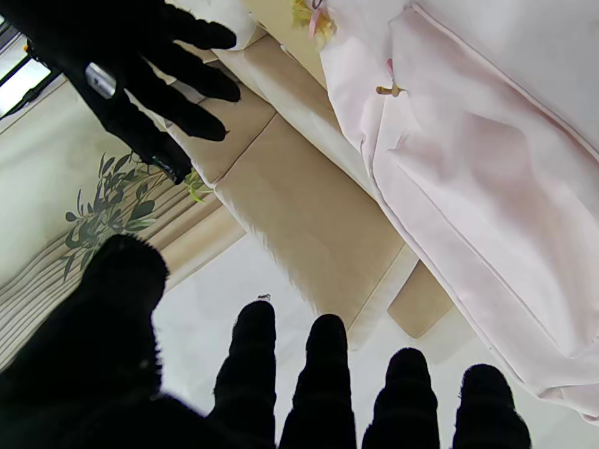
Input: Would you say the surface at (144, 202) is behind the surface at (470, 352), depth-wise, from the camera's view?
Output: yes
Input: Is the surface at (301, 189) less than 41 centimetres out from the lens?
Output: no
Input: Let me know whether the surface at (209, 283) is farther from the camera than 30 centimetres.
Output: yes
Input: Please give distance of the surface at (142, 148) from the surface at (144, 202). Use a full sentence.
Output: The distance of the surface at (142, 148) from the surface at (144, 202) is about 53.4 centimetres.
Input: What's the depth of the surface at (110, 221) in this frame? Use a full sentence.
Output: The camera sees the surface at (110, 221) at a depth of 71.0 centimetres.
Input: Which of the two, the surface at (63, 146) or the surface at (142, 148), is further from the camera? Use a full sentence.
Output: Between the surface at (63, 146) and the surface at (142, 148), the greater distance from the camera belongs to the surface at (63, 146).
